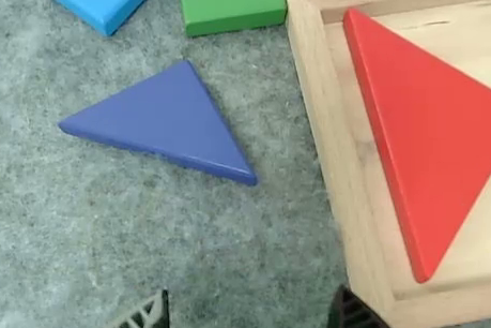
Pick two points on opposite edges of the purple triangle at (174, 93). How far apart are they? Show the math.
True span ≈ 2.8 cm
Endpoints: (157, 155), (184, 60)
Apparent span = sqrt((184 - 157)^2 + (155 - 60)^2) = 99 px
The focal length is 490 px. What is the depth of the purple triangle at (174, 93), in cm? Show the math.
Depth = focal length * true span / apparent span = 490 * 2.8 / 99 = 13.9 cm
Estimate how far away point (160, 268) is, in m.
0.122
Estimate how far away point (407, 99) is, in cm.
13.2
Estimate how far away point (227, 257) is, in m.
0.123
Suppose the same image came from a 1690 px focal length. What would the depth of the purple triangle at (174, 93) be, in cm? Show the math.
Depth = focal length * true span / apparent span = 1690 * 2.8 / 99 = 47.8 cm
